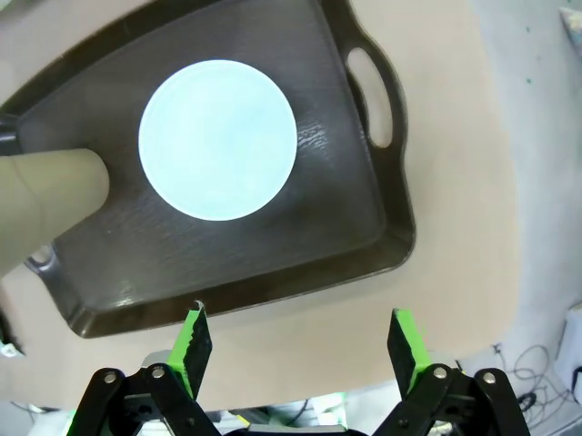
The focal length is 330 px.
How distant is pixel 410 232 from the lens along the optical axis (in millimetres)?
271

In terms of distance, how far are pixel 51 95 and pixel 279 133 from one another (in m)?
0.251

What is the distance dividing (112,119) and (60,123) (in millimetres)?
68

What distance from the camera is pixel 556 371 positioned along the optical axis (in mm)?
1441

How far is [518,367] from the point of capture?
1467 mm

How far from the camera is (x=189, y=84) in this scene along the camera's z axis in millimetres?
210

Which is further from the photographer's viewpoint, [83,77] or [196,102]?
[83,77]

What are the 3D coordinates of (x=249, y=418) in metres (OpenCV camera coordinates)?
(-0.076, 0.342, 0.515)

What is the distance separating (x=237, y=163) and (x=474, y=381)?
194 millimetres

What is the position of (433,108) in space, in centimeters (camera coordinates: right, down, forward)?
(12.4, -10.3, 26.1)

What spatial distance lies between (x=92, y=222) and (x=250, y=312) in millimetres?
189

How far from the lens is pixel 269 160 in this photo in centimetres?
22.3

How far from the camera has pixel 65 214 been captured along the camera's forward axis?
21.2 cm

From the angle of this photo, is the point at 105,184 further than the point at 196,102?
Yes

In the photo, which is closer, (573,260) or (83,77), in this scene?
(83,77)

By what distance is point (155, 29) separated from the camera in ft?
0.781

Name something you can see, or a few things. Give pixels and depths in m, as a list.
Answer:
- blue bowl (219,138): 0.224 m

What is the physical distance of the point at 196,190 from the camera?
230 mm
